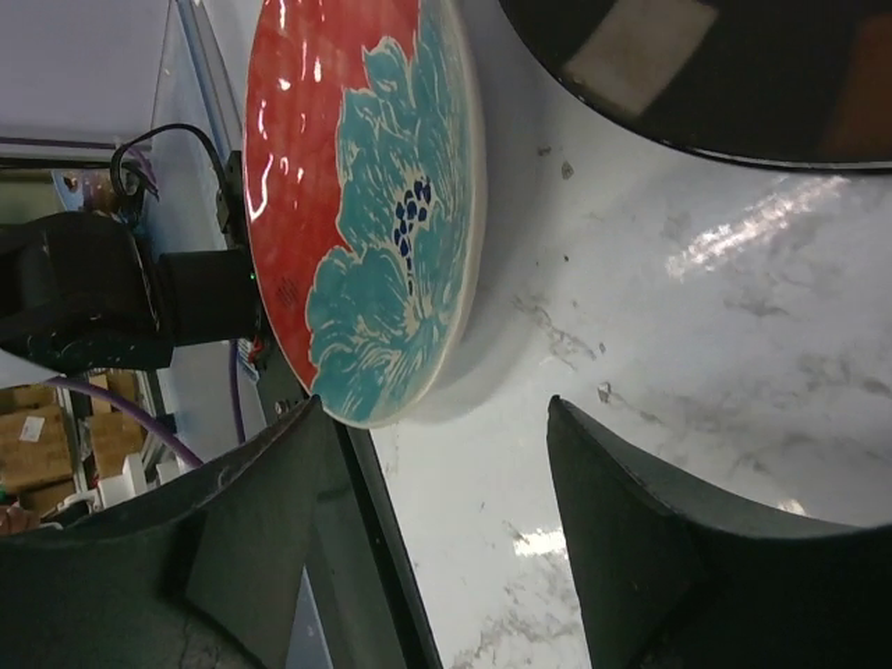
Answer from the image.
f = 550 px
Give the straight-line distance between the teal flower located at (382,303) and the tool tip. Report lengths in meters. 0.110 m from the fingertips.
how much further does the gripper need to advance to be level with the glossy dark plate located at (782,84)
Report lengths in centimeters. Still 1.9 cm.
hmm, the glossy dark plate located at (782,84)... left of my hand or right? Looks like right.
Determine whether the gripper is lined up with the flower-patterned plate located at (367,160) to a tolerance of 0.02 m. no
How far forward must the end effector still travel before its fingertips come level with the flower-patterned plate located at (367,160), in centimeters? 13.8 cm.
